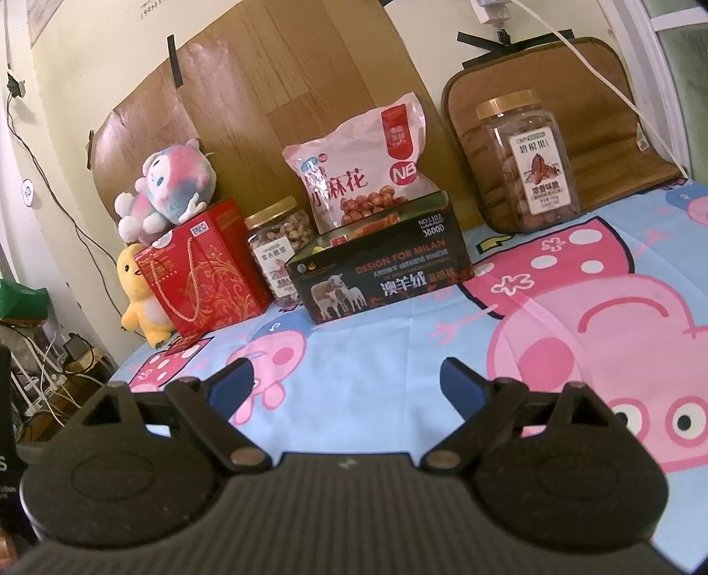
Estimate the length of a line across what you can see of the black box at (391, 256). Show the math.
Actual span ~ 19.4 cm
Edges: (297, 291), (461, 232)
Span in pixels = sqrt((461 - 297)**2 + (291 - 232)**2) = 174 px
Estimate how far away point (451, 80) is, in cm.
41.9
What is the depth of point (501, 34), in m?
0.36
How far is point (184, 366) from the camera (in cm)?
45.5
